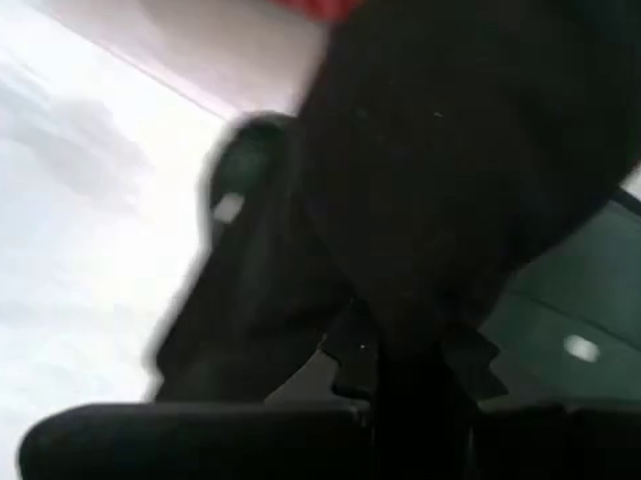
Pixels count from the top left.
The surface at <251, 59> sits 42.1 cm from the camera.
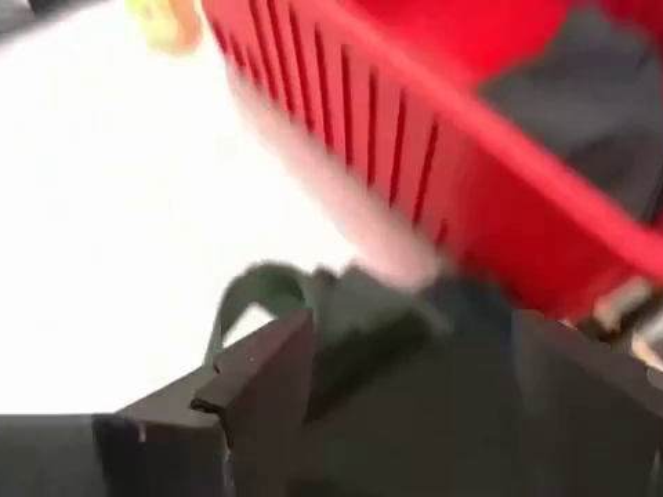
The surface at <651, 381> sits 6.4 cm from the camera.
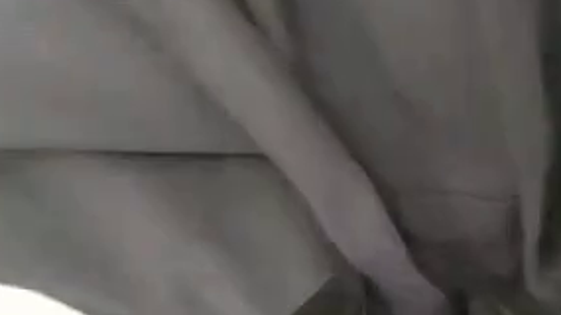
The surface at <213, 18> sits 10.7 cm from the camera.
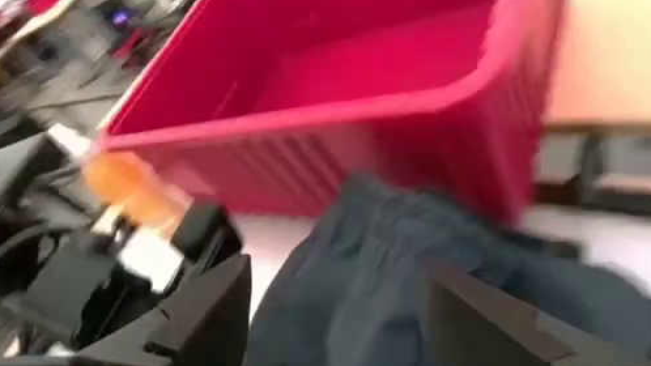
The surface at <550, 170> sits 45.1 cm from the camera.
